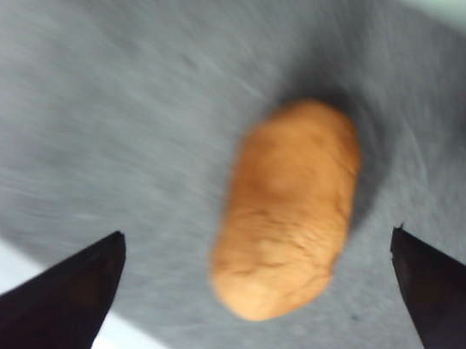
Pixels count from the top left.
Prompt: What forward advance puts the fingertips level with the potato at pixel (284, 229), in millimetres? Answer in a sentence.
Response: The along-axis distance from the fingertips to the potato at pixel (284, 229) works out to 11 millimetres.

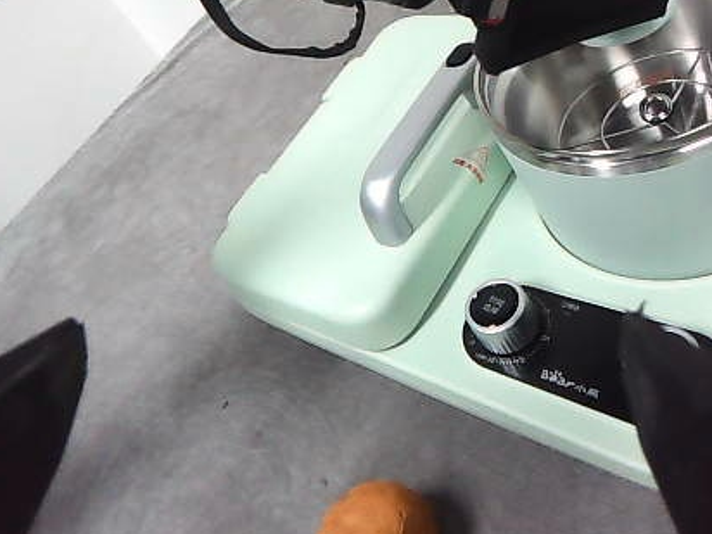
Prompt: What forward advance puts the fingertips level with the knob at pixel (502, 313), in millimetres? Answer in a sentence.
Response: The along-axis distance from the fingertips to the knob at pixel (502, 313) works out to 234 millimetres.

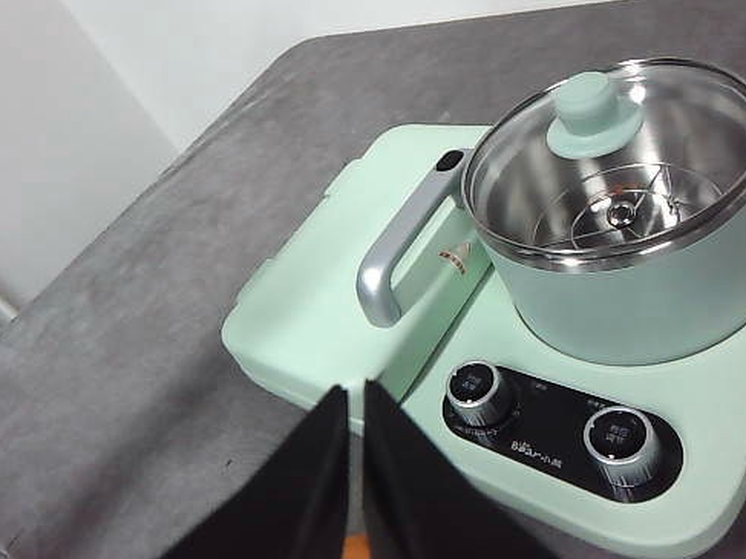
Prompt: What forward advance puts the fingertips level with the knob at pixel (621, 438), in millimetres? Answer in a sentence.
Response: The along-axis distance from the fingertips to the knob at pixel (621, 438) works out to 176 millimetres.

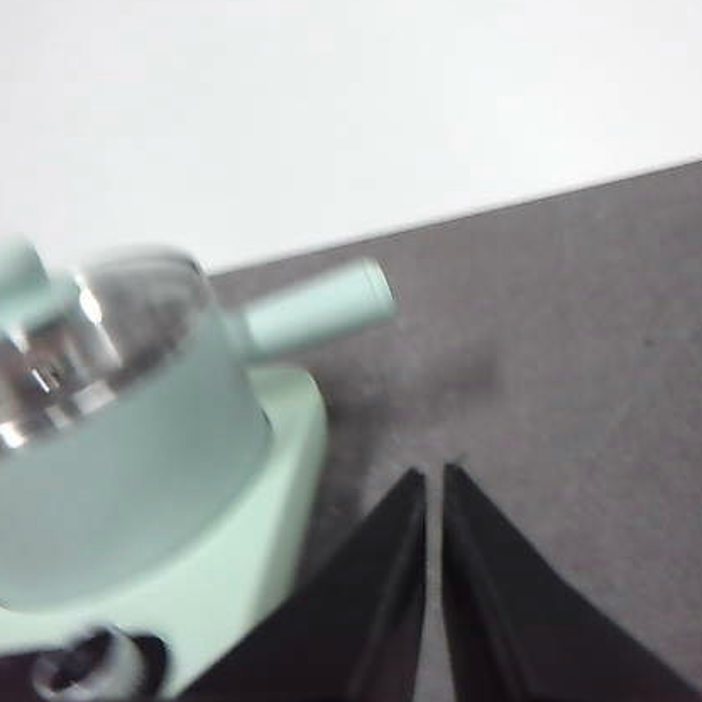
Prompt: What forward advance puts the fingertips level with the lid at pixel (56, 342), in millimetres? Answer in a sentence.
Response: The along-axis distance from the fingertips to the lid at pixel (56, 342) works out to 200 millimetres.

